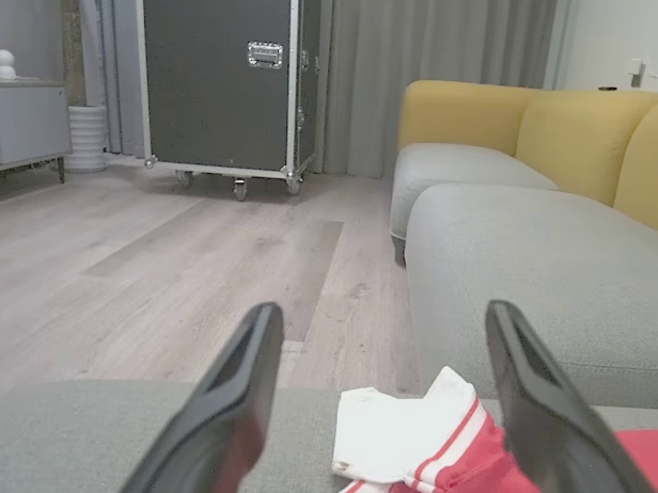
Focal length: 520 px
Looking through the camera, the spot at x=153, y=58 is about 2.50 metres away.
The image puts the spot at x=312, y=311 at a depth of 1.46 metres.
In camera coordinates, the spot at x=550, y=123 has a depth of 2.16 metres.
